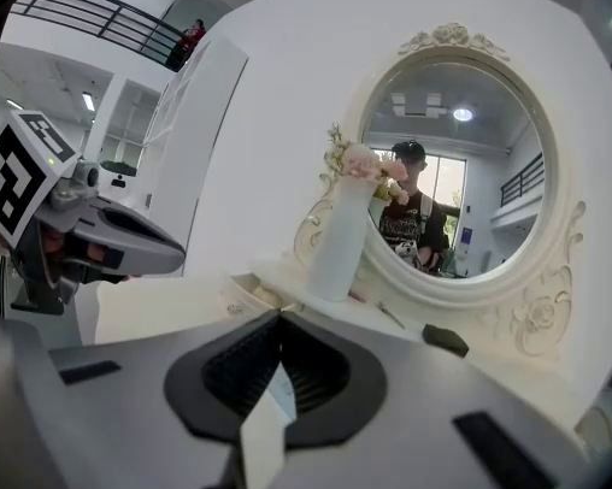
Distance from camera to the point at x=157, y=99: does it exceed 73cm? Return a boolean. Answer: True
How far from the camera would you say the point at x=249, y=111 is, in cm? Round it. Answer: 66cm.
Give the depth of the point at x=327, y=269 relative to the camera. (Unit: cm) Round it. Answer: 33cm.
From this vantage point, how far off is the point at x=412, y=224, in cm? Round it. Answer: 37cm.
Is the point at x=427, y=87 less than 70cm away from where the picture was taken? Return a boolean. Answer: True
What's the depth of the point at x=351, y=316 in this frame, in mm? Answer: 303mm.
